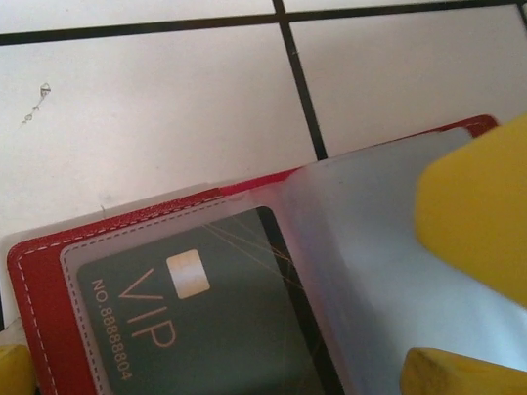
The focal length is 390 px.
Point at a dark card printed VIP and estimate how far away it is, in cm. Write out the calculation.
Pixel: (206, 344)
Edge pixels: (112, 392), (315, 327)
Size in the image = √((315 - 112)² + (392 - 327)²) = 213 px
Physical size ≈ 5.2 cm
Depth = focal length · physical size / size in the image = 390 · 5.2 / 213 = 9.5 cm
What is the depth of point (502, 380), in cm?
7.3
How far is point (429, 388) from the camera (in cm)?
8.3
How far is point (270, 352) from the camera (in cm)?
9.6
